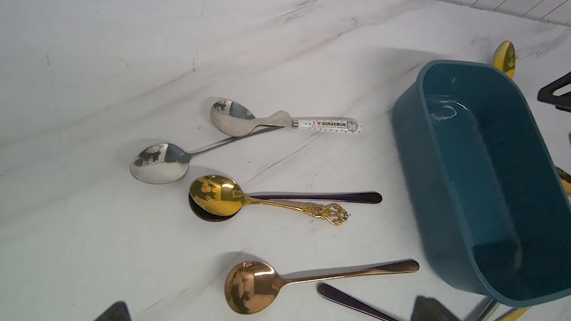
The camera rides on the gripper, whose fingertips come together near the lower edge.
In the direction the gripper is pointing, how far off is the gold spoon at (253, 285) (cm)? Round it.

11 centimetres.

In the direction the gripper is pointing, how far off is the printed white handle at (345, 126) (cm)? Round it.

25 centimetres.

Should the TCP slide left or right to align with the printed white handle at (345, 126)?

Right.

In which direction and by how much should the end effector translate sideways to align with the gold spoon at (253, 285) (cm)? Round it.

Left by 1 centimetre.

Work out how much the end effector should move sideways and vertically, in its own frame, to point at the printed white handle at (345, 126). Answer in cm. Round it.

Move the gripper 9 centimetres to the right and 4 centimetres down.

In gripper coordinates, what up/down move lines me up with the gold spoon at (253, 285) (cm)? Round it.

The TCP, moving up or down in the end effector's frame to center on the gold spoon at (253, 285), needs to go 12 centimetres down.

